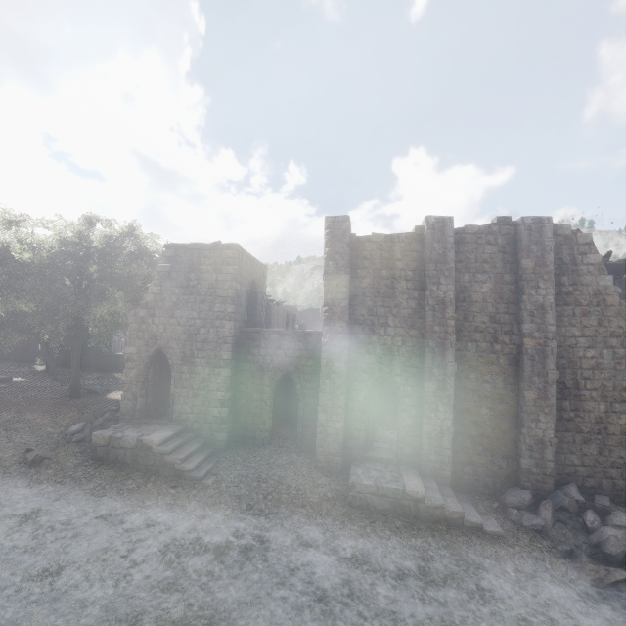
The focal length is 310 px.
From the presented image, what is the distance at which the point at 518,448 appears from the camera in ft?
46.8

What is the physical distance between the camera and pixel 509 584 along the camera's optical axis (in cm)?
1027

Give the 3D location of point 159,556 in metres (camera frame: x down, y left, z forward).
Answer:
(7.99, 5.03, 10.29)

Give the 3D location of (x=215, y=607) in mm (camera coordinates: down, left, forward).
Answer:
(8296, 2738, 8805)

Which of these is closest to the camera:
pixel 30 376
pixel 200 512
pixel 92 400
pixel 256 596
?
pixel 256 596

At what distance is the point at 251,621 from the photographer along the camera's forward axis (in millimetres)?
8516

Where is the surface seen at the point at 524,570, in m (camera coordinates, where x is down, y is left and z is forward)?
(8.89, -7.30, 10.80)

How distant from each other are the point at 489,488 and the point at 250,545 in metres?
10.9

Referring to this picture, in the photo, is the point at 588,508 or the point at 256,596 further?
the point at 588,508

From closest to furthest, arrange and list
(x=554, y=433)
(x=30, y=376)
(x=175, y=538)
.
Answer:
1. (x=175, y=538)
2. (x=554, y=433)
3. (x=30, y=376)

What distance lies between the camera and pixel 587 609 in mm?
9672

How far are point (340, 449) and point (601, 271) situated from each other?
14591mm

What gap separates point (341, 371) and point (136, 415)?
11.3 meters

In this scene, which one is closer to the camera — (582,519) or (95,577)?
(95,577)

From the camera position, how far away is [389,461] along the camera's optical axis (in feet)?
49.8

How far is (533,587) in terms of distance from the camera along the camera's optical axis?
10.2 meters

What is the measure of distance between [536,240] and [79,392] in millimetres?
27804

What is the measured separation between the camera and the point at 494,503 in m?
13.9

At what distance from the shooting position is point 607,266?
1858cm

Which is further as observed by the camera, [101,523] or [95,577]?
[101,523]

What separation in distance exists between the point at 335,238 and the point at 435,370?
8.11 metres

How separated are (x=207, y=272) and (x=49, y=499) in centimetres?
1148

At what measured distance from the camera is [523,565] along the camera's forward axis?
36.0 ft
